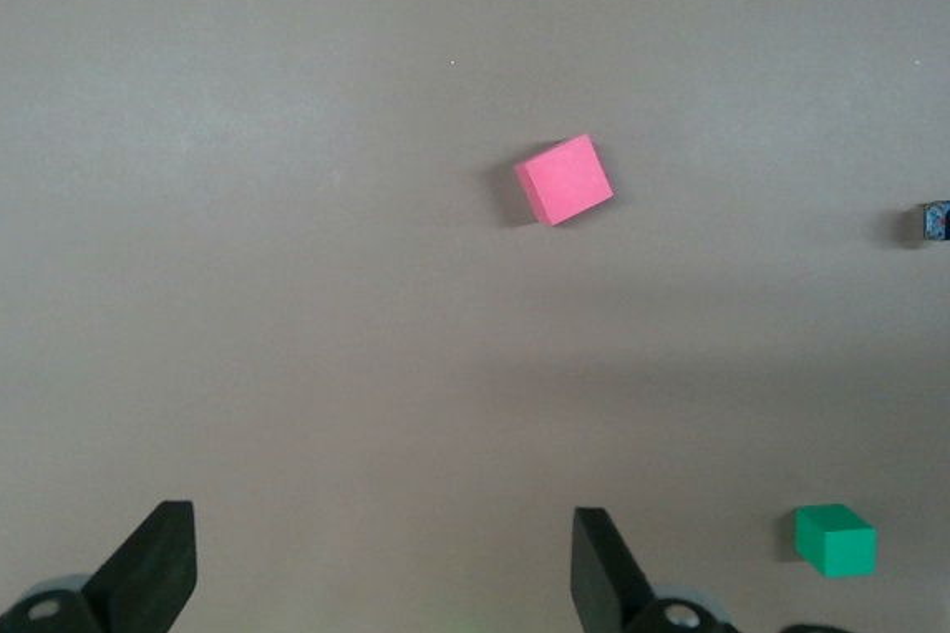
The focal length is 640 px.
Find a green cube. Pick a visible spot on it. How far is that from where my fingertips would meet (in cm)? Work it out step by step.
Where the fingertips would meet: pixel (384, 543), depth: about 16.4 cm
Green cube: pixel (834, 537), depth: about 61.8 cm
Forward = object depth - fingertip depth = 61.8 - 16.4 = 45.4 cm
Right of the fingertips: about 40.9 cm
Down from the fingertips: about 16.9 cm
Straight-line distance = sqrt(forward^2 + right^2 + down^2) = sqrt(45.4^2 + 40.9^2 + 16.9^2) = 63.4 cm
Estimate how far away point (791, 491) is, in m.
0.67
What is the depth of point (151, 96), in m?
0.60
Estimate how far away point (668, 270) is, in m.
0.63
